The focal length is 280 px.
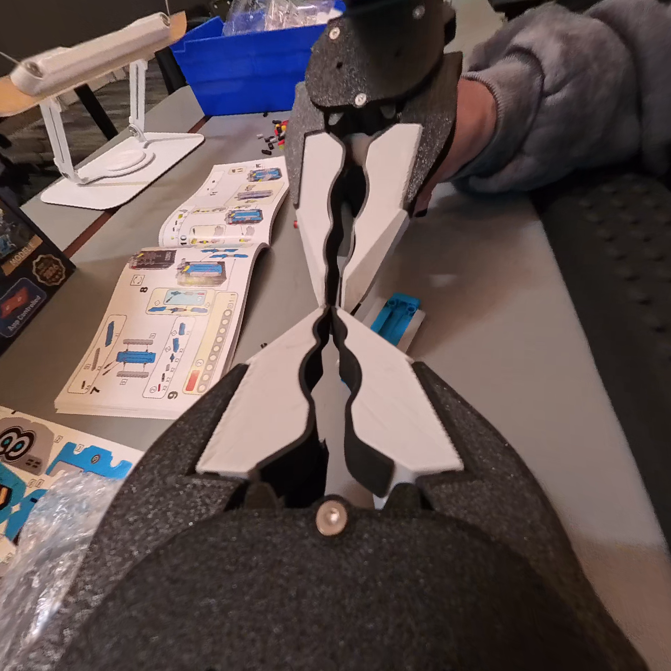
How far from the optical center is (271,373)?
0.091m

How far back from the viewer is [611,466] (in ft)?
0.494

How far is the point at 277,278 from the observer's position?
0.265m

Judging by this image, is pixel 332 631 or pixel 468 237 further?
pixel 468 237

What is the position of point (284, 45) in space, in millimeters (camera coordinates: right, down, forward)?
(-78, -444, 431)

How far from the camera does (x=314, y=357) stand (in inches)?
3.93

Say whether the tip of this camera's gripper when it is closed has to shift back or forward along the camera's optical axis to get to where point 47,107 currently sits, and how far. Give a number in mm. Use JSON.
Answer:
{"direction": "forward", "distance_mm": 166}

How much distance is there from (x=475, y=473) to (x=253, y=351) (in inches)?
7.35

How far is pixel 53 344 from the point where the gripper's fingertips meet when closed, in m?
0.269

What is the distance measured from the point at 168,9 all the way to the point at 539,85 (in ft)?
1.498

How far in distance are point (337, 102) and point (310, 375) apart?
0.474ft

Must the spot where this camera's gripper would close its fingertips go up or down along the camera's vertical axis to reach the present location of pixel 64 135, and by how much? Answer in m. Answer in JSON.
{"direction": "up", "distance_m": 0.231}

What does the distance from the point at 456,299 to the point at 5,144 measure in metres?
2.808

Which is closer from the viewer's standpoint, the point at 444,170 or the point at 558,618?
the point at 558,618

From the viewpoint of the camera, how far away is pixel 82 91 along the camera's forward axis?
172.0 centimetres

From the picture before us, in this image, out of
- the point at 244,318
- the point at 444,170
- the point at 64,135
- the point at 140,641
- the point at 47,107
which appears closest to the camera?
the point at 140,641

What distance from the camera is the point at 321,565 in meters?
0.046

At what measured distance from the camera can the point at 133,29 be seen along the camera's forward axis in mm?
326

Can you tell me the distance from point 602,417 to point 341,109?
0.746ft

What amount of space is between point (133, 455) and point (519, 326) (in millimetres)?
282

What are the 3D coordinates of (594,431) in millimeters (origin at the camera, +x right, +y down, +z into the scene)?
(148, 55, 161)

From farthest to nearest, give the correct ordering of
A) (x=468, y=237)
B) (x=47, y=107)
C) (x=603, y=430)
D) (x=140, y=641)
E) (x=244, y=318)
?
(x=47, y=107) → (x=468, y=237) → (x=244, y=318) → (x=603, y=430) → (x=140, y=641)

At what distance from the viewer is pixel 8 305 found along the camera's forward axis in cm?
25.1

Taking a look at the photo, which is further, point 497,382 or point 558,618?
point 497,382

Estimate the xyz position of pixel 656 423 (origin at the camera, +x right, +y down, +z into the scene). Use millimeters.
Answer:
(167, 46, 147)

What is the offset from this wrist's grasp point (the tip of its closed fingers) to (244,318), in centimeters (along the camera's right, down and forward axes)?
(-7.9, 0.0, 9.0)

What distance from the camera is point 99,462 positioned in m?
0.185
